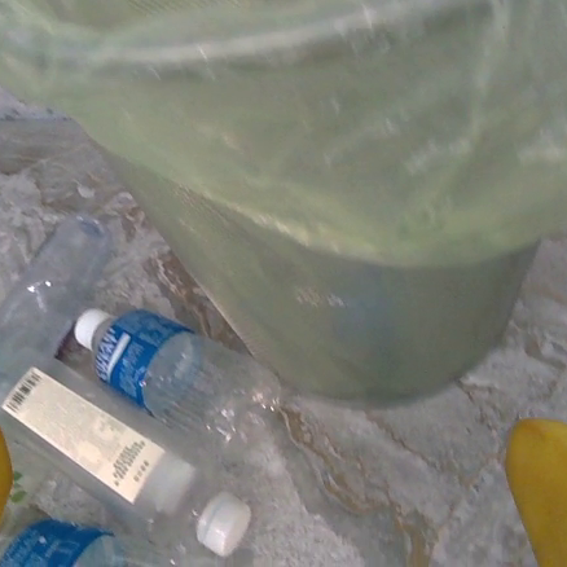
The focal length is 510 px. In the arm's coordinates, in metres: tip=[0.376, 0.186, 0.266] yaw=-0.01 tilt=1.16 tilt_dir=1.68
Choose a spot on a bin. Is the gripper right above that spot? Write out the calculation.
Bin: pixel (382, 321)
Going straight down, the gripper lands: below the picture
Offset right in the picture ≈ 0.029 m
Offset up in the picture ≈ 0.089 m
Picture right, in the arm's axes = (cos(yaw), sin(yaw)) = (cos(-0.01), sin(-0.01)) = (1.000, -0.010)
Picture up, in the arm's axes = (-sin(yaw), cos(yaw)) = (0.010, 1.000)
Move = offset right × picture right + offset up × picture up = 0.029 × (1.000, -0.010) + 0.089 × (0.010, 1.000) = (0.030, 0.089) m
Goal = tip + move = (0.376, 0.186) + (0.030, 0.089) = (0.406, 0.275) m
Length of the move = √(0.030² + 0.089²) = 0.094 m
Lined up (within 0.02 m)? 0.094 ≥ 0.02, so no
